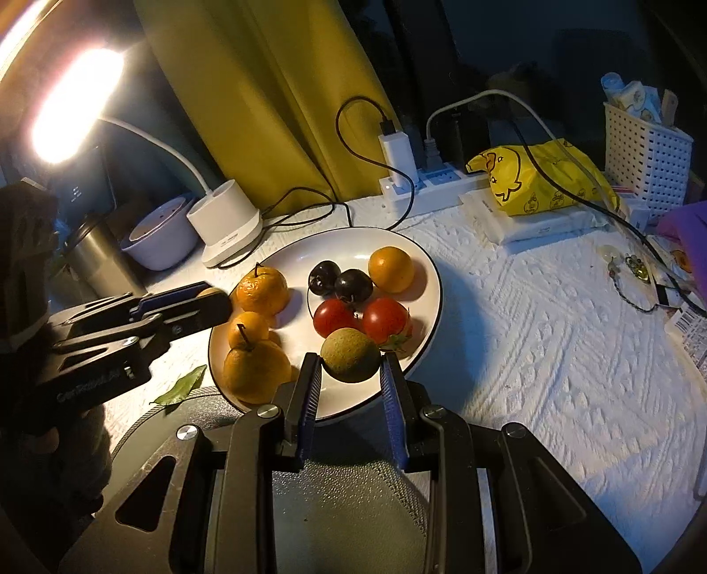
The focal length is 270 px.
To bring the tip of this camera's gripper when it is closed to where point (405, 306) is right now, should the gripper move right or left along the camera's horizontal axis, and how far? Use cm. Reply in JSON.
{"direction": "right", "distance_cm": 3.7}

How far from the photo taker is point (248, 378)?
5.58 inches

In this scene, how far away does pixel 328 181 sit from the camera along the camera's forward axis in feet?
1.161

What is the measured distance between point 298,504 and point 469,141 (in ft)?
1.095

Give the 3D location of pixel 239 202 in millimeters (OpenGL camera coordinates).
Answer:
(-155, 121, -347)

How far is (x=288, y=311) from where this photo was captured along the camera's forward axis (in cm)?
22.4

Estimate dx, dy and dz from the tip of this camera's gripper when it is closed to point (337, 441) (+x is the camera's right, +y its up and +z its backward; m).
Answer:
(-0.008, -0.050, -0.008)

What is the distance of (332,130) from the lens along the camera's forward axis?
28.5 centimetres

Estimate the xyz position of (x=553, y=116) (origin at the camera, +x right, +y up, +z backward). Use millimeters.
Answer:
(338, 287, -290)

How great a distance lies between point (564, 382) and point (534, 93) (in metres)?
0.432

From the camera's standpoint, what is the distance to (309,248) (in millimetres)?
252

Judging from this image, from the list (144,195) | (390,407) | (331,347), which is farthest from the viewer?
(144,195)

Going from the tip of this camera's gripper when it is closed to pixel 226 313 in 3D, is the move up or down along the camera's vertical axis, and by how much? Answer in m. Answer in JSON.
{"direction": "up", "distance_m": 0.022}

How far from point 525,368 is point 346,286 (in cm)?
13.1

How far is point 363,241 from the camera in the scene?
0.765 ft

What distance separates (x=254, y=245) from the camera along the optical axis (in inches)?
13.64

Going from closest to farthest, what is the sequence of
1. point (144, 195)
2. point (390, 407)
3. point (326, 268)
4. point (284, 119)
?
1. point (390, 407)
2. point (326, 268)
3. point (284, 119)
4. point (144, 195)

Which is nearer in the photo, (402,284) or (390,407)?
(390,407)

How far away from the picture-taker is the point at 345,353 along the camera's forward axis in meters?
0.113

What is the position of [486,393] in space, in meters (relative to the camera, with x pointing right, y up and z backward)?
(0.077, -0.059, -0.132)

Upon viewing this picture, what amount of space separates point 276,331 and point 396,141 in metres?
0.218

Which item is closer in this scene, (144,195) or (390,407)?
(390,407)

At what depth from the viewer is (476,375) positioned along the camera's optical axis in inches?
5.62

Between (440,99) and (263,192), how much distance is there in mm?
282

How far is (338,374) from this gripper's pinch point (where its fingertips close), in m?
0.018

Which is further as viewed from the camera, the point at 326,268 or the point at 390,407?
the point at 326,268

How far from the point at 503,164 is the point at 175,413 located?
35.5 cm
